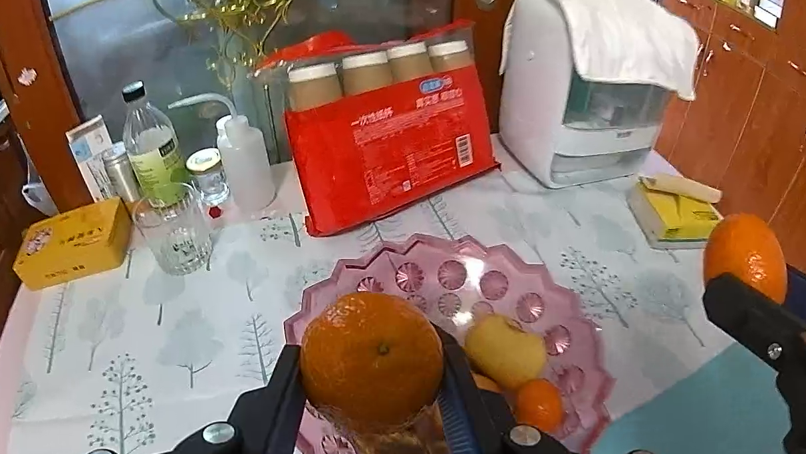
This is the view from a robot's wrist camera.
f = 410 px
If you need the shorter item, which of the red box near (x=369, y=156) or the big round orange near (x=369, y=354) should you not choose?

The red box

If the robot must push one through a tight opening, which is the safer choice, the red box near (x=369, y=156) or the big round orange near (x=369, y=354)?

The big round orange

